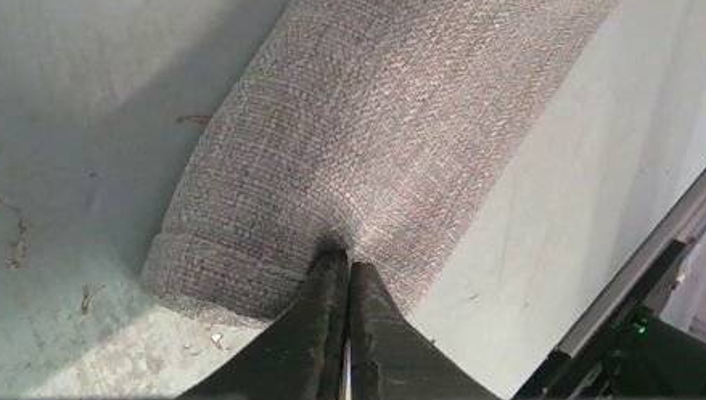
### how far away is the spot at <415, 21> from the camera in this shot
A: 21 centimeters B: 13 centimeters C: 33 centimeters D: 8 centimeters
B

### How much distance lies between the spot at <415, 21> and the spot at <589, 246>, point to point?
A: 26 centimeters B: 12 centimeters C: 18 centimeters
A

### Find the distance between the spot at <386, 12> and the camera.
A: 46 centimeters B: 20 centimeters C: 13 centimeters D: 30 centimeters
C

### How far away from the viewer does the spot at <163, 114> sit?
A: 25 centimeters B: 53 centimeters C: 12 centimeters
C

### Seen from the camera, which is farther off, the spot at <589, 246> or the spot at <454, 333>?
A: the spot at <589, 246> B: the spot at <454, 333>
A

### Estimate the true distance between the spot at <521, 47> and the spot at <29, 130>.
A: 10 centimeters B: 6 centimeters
A

